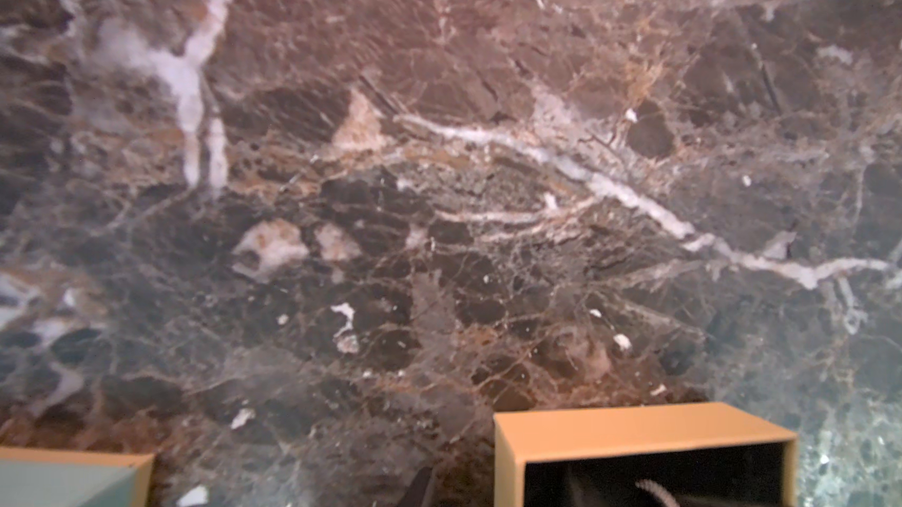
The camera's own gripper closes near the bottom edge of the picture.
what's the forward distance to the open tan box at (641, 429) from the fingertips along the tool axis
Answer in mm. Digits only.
6
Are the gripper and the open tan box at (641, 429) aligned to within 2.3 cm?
nope
